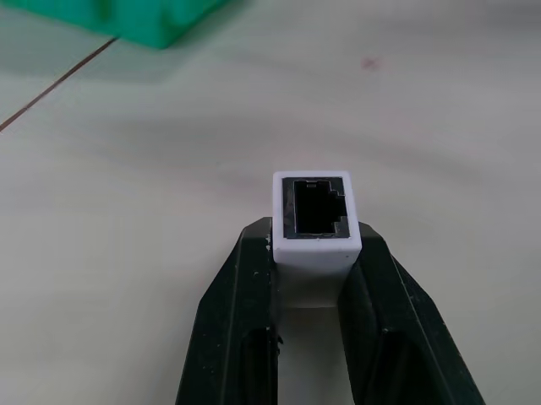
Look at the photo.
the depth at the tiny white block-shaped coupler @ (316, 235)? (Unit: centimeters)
It's 7.1 cm away.
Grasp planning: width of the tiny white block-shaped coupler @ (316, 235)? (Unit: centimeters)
My estimate is 1.8 cm.
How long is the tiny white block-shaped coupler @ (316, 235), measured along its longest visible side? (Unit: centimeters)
I'd guess 3.4 cm.
